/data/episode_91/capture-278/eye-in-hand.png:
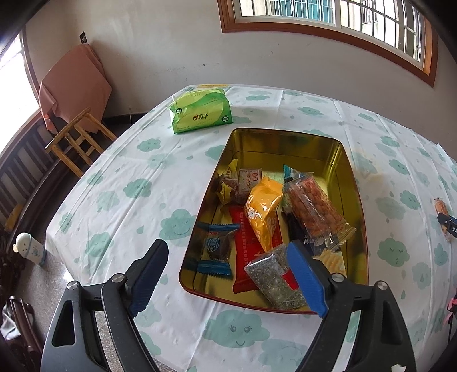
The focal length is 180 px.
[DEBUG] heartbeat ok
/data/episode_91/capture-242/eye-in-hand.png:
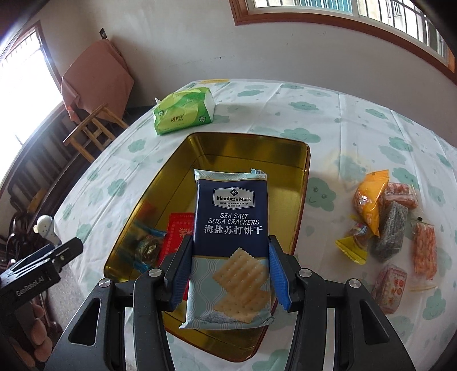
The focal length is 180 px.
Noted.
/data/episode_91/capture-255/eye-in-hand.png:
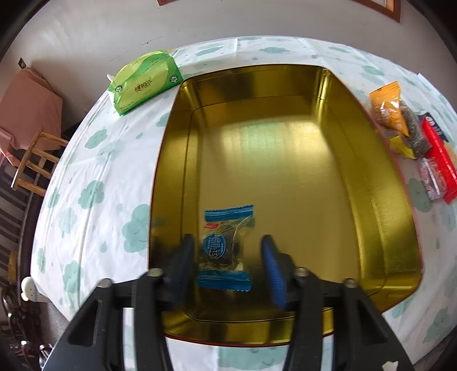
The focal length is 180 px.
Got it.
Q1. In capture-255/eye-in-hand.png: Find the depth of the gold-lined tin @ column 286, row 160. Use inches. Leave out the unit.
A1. 6.2

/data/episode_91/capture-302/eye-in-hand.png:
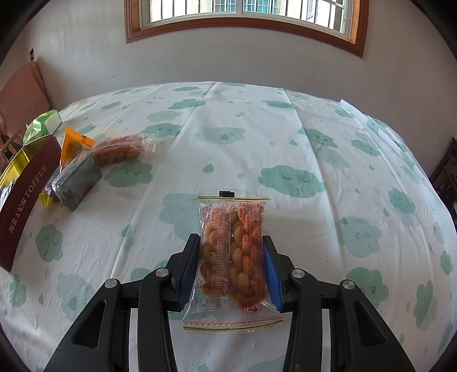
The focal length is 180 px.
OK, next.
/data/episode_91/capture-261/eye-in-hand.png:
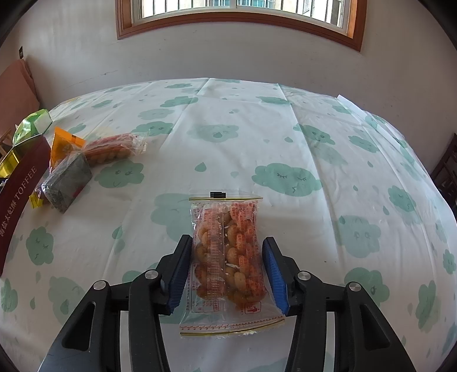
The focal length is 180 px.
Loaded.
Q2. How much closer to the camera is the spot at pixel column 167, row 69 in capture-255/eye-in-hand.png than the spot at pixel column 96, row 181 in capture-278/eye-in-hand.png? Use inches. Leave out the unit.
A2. 3.6

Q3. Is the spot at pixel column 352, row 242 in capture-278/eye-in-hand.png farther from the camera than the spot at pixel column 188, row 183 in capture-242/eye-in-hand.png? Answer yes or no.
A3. no

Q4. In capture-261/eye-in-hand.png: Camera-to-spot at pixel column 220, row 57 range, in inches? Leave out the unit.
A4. 33.9

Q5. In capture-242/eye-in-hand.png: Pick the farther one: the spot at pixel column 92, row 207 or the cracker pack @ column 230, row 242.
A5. spot at pixel column 92, row 207

